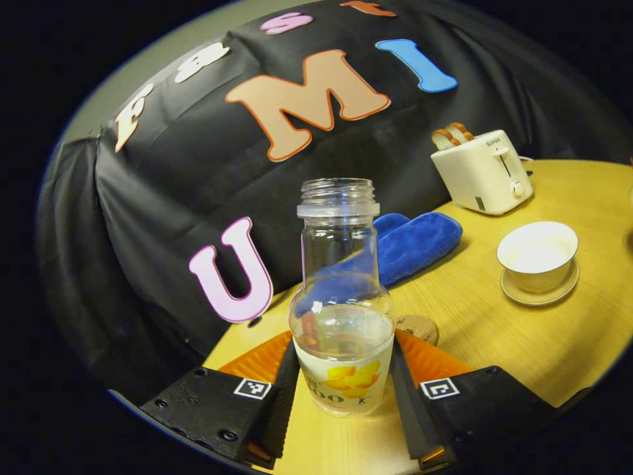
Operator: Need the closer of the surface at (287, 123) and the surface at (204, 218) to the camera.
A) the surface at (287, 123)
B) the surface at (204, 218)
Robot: A
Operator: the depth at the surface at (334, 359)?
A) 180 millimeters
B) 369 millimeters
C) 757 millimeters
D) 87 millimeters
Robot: D
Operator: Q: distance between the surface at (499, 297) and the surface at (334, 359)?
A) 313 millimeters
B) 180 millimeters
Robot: B
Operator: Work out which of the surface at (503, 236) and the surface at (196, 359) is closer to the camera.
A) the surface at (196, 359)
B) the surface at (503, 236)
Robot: B
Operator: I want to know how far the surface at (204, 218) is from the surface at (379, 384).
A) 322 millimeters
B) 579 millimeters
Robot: B
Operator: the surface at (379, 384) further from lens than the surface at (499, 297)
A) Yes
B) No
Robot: B
